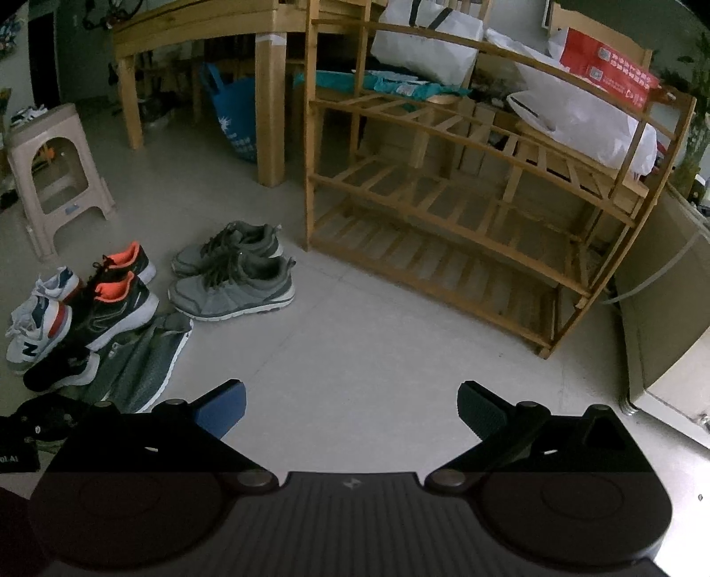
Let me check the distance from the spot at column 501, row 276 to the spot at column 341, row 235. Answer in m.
0.465 meters

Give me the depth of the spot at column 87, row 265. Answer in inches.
30.6 inches

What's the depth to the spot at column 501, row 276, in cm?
86.3 centimeters

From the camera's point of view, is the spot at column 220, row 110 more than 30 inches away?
Yes

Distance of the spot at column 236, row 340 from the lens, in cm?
67.2 centimeters

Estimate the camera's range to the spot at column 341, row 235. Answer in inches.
35.8 inches

